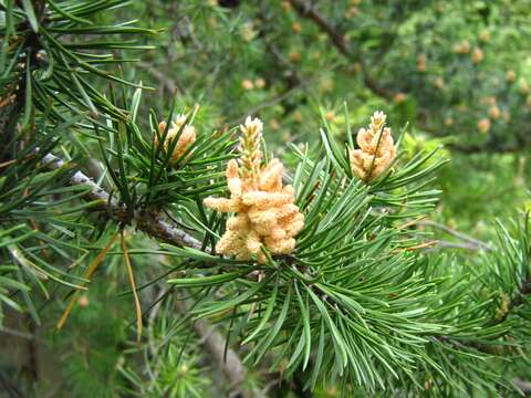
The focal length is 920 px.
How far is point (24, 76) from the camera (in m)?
0.30
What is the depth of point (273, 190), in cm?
28.6
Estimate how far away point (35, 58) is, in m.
0.30
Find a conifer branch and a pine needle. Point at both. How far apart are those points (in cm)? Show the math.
Conifer branch: at (122, 211), depth ≈ 32.5 cm
Pine needle: at (133, 287), depth ≈ 32.3 cm
Difference across the image ≈ 2.7 cm
Depth difference = 32.5 − 32.3 = 0.2 cm
Total distance = √(difference across the image² + depth difference²) = √(2.7² + 0.2²) = 2.7 cm
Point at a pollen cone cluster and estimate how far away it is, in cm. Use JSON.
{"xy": [257, 203], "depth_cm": 28.1}
